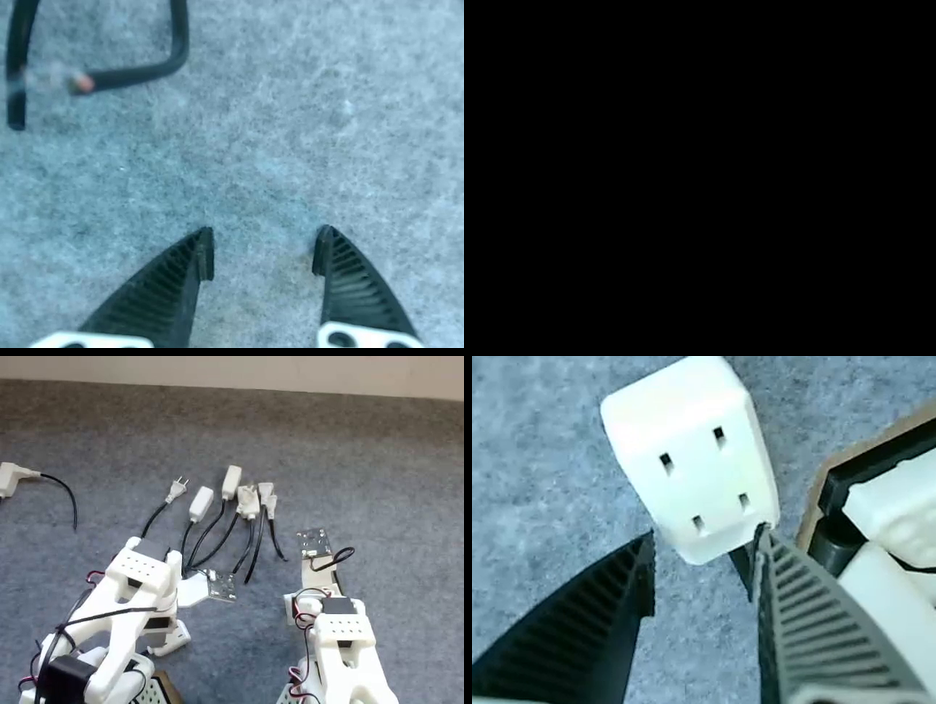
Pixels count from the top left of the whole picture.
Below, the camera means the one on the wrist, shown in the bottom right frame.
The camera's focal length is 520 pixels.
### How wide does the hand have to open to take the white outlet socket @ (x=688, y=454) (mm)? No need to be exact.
30 mm

